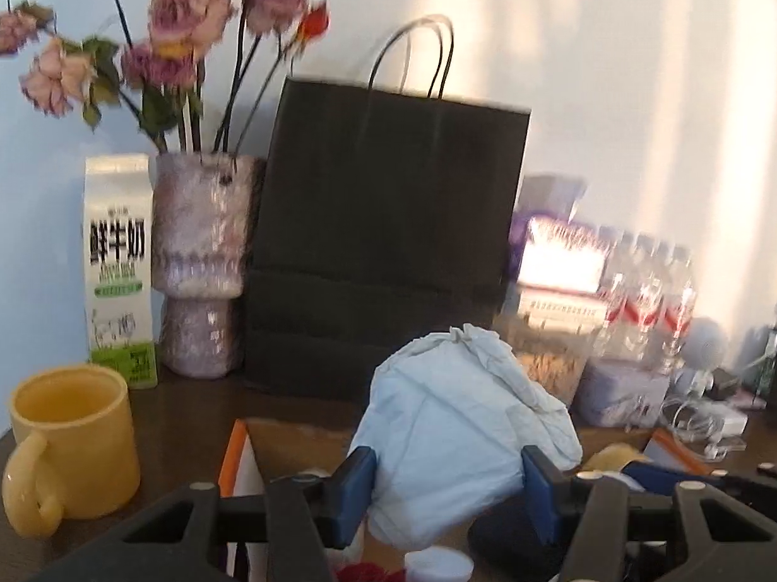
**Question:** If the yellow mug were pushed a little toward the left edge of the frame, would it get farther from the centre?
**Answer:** yes

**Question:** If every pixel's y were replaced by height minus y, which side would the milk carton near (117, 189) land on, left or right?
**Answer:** left

